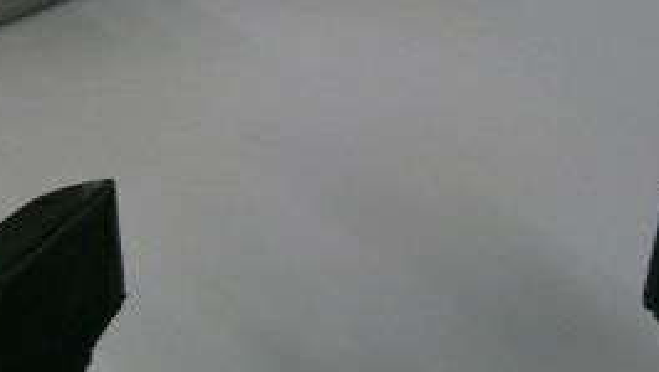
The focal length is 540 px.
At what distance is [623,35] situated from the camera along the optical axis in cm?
23.9

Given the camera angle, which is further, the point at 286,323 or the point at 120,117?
the point at 120,117

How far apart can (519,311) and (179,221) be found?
11.7cm

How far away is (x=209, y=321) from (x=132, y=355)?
0.96 inches

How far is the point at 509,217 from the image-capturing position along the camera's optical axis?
18.6 cm

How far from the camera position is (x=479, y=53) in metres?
0.238

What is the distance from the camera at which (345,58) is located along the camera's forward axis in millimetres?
241

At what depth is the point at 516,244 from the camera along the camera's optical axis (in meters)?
0.179

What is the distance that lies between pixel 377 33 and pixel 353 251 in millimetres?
117

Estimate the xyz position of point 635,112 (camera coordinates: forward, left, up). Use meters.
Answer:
(0.211, -0.121, 0.029)

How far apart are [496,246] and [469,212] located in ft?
0.051

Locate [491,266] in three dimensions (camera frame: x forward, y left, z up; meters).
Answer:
(0.176, -0.052, -0.026)

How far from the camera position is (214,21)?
0.864 feet

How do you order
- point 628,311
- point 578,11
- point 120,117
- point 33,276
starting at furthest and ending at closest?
point 578,11 > point 120,117 > point 628,311 > point 33,276

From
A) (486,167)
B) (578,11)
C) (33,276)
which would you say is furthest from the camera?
(578,11)

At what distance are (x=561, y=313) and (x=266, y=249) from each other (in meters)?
0.095

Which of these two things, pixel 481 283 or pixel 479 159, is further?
pixel 479 159

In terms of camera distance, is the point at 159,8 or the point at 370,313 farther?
the point at 159,8

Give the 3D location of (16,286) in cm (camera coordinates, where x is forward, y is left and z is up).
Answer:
(6.2, 3.6, -1.1)

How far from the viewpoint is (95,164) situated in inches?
8.31

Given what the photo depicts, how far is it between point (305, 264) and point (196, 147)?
7.0 cm

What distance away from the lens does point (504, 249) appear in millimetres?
179

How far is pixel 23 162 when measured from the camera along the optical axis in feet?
0.702
